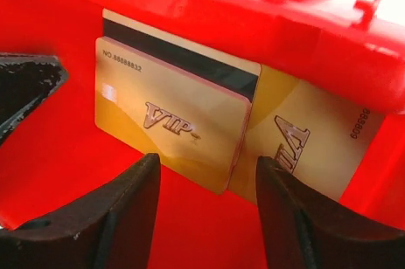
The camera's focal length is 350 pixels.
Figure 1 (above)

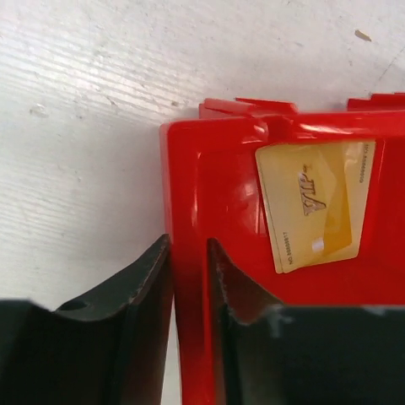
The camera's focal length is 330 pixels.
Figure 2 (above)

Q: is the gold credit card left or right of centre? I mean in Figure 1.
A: Right.
